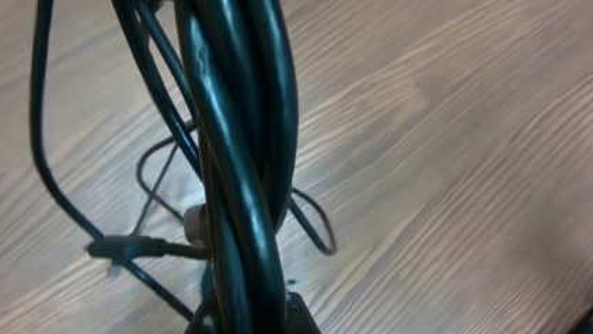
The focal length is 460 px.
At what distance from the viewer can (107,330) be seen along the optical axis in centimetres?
43.2

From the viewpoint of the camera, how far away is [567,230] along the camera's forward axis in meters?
0.57

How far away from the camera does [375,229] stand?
51.8 centimetres

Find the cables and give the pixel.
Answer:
(240, 96)

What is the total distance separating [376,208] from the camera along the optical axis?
1.721 feet

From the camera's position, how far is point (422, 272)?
0.52 m

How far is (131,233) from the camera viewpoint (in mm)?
460

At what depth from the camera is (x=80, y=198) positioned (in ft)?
1.50

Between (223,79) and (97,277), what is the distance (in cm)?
43.5

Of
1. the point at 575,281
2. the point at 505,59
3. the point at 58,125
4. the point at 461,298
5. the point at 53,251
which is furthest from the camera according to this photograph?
the point at 505,59

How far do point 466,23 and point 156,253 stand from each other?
49.4cm

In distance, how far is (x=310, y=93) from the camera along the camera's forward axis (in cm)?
54.6

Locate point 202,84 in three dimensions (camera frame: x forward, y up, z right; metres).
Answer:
(0.068, 0.012, -0.014)

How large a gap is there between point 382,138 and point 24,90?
409 millimetres

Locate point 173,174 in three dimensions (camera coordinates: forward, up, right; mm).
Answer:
(485, -8, -134)

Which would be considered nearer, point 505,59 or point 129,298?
point 129,298

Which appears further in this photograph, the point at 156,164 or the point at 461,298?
the point at 461,298

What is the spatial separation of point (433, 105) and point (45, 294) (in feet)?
1.58
